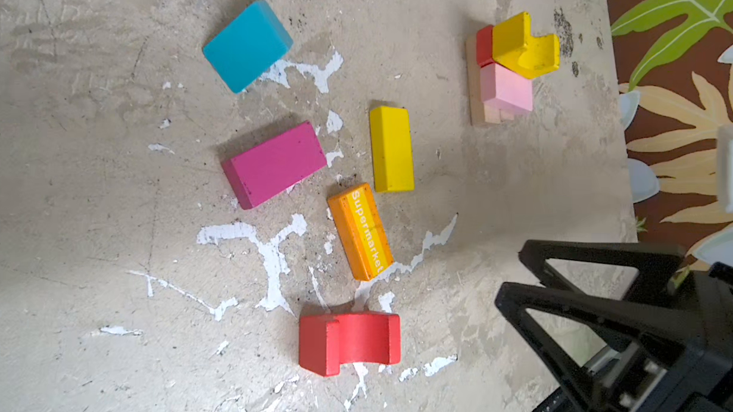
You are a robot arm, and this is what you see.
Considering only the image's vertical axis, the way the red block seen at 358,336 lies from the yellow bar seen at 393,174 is down.
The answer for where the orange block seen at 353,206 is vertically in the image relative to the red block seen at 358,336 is up.
